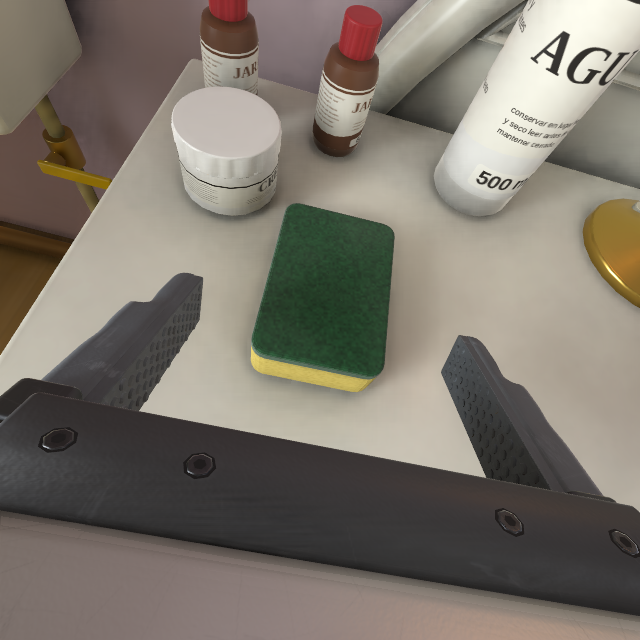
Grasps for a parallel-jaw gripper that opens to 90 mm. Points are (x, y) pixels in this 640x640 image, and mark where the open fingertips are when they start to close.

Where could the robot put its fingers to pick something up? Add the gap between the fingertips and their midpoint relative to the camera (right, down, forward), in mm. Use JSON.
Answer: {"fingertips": [[160, 161], [293, 165]], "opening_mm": 82, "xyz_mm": [-57, -99, 236]}

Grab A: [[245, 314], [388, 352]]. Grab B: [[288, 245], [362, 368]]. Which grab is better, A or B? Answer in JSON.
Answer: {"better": "A", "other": "too_narrow"}

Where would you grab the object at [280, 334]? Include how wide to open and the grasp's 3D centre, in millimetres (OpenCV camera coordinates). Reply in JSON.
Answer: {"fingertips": [[247, 286], [395, 318]], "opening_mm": 87, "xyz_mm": [2, -10, 215]}

